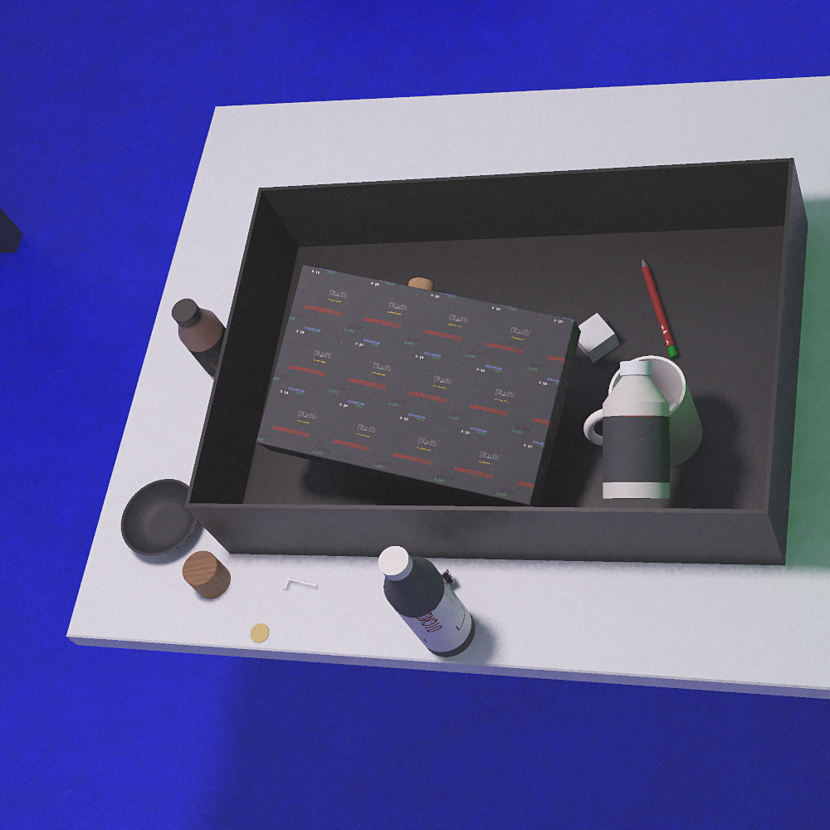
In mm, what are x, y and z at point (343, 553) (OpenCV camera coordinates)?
(-76, 147, 1891)

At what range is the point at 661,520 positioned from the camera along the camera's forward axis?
1.691 metres

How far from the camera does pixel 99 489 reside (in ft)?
9.182

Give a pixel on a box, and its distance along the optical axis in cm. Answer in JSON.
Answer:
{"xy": [420, 386], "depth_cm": 181.4}

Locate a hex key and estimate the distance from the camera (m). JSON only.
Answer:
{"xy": [299, 582], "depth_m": 1.896}

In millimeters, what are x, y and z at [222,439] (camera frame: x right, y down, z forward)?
(-207, 26, 1921)

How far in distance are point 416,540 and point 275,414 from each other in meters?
0.195

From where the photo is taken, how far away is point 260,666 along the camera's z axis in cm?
255.9

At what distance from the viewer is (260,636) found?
188.2 centimetres

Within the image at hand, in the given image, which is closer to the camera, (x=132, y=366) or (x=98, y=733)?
(x=98, y=733)

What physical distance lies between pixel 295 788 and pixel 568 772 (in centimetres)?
38.5

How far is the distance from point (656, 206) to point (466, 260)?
233mm

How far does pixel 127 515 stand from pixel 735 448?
0.674 m

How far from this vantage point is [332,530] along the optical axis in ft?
6.038

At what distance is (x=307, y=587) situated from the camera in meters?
1.895

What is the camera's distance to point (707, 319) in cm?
189.5

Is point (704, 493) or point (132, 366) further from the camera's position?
point (132, 366)

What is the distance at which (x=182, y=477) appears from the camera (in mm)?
2013

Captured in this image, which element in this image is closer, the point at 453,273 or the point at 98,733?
the point at 453,273
